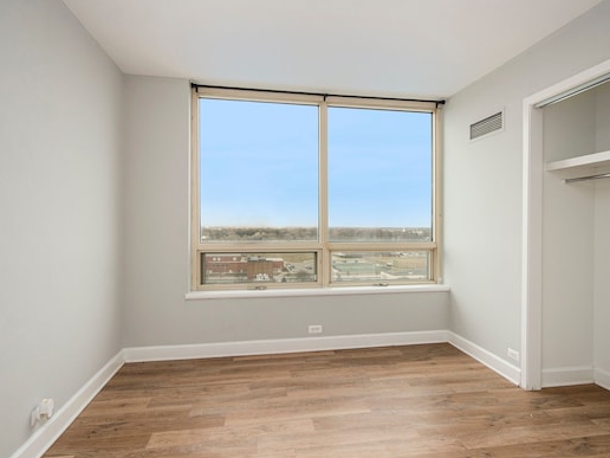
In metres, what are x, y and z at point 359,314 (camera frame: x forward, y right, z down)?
(3.88, 0.61, 0.93)

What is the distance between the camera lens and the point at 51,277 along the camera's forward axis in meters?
2.26

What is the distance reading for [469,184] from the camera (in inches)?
140

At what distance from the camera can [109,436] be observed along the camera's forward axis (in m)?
2.31

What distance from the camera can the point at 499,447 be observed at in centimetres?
207

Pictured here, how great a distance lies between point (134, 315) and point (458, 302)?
3.34 metres

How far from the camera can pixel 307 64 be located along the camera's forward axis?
123 inches

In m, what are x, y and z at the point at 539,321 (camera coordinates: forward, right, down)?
(2.75, 1.89, 0.74)

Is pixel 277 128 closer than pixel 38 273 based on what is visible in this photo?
No

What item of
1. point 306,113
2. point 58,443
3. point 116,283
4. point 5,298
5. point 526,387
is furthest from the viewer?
point 306,113

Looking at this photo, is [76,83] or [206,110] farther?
[206,110]

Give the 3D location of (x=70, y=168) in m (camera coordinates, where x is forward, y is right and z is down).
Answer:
(2.48, -1.59, -0.41)

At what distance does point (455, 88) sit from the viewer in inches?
144

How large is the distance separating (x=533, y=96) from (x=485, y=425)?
2.44 m

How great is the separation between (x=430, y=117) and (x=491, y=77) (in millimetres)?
960

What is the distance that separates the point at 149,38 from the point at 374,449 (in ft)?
10.7

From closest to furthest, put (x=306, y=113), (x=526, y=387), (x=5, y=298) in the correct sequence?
(x=5, y=298), (x=526, y=387), (x=306, y=113)

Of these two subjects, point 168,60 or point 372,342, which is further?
point 372,342

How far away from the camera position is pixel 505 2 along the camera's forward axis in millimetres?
2181

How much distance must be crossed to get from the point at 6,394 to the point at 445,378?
2.99m

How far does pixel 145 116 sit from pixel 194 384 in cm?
251

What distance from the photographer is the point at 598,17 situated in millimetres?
2182

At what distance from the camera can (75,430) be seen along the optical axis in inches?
93.9
